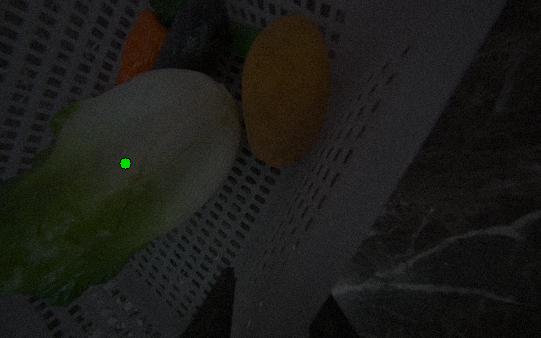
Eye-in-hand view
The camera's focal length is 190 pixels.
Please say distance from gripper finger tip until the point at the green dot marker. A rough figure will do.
My estimate: 4 inches.
